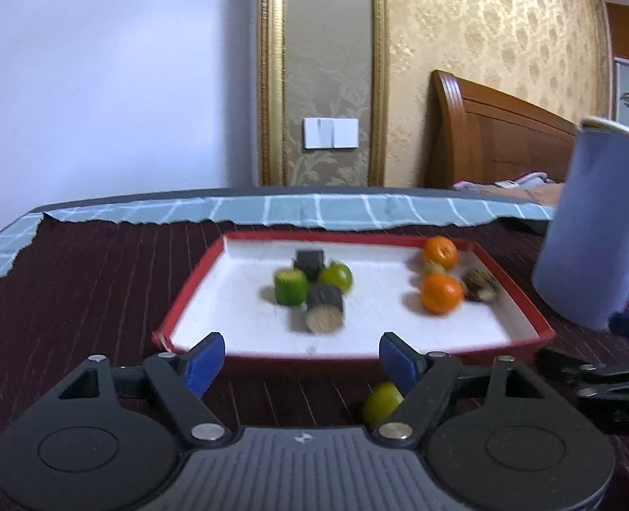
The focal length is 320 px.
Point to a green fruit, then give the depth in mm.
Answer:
(337, 276), 306 mm

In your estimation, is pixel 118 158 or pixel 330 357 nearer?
pixel 330 357

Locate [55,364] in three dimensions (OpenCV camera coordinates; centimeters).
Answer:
(-23.2, 9.8, 20.5)

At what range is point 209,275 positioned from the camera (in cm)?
31.7

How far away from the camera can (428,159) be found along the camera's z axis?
1127 mm

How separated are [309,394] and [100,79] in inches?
37.86

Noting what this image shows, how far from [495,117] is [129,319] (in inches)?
55.02

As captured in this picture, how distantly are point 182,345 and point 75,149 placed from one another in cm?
85.8

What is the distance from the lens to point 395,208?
0.569 metres

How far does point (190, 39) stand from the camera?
708 millimetres

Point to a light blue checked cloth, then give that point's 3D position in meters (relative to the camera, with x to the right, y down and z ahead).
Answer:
(263,210), at (-0.088, -0.079, 0.548)

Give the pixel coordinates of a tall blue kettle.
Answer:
(592, 229)

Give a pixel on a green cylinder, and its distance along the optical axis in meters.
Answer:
(291, 287), 0.296 meters

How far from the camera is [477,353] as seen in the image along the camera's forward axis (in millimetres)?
212

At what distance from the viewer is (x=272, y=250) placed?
0.375m

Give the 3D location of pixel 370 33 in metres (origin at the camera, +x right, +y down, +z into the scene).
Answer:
(0.177, -0.681, 0.801)

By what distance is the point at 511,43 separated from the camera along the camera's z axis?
1053mm

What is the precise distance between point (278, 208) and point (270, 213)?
0.96 inches

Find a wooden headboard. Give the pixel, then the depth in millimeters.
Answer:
(498, 135), 1106 millimeters

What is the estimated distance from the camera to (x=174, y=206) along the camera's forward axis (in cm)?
56.8

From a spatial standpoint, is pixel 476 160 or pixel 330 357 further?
pixel 476 160

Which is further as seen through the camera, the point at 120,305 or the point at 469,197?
the point at 469,197

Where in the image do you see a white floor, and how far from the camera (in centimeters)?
(391, 319), 29.1 centimeters
